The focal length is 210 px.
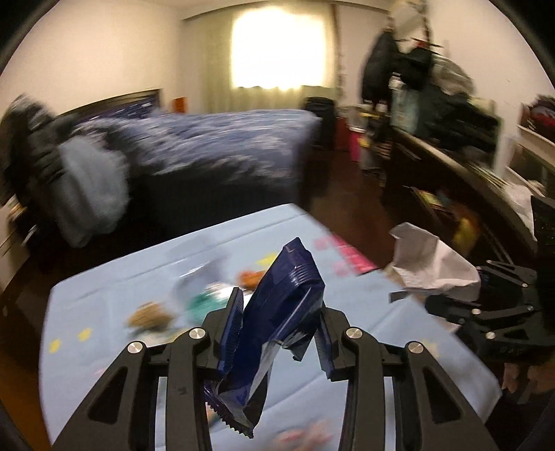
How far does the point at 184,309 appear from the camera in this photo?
252 millimetres

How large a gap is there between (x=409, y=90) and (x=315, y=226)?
1114mm

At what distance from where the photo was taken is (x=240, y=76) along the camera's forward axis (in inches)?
97.94

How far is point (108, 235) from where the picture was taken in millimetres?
597

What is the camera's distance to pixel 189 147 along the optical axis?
70.2 cm

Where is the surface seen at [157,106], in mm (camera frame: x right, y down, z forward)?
(-1502, -1702, 2043)

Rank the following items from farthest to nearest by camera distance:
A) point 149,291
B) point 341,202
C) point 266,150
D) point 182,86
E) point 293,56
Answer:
point 182,86, point 293,56, point 341,202, point 266,150, point 149,291

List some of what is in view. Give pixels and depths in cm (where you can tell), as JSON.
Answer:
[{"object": "pale blue counter", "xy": [103, 312], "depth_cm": 23.0}, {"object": "bed", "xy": [215, 146], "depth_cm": 68.0}, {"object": "bright window", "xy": [277, 48]}]

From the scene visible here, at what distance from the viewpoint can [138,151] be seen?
25.07 inches

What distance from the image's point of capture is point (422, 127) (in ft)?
2.50

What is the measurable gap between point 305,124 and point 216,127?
1.605ft

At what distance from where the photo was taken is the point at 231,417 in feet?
0.28

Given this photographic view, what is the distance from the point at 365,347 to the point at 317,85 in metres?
3.27

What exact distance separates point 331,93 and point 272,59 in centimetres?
100.1

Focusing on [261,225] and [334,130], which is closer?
[261,225]

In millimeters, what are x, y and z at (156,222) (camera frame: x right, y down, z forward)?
(-503, -71, 809)

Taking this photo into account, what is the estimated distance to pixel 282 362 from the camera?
0.20 m

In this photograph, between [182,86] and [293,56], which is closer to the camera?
[293,56]
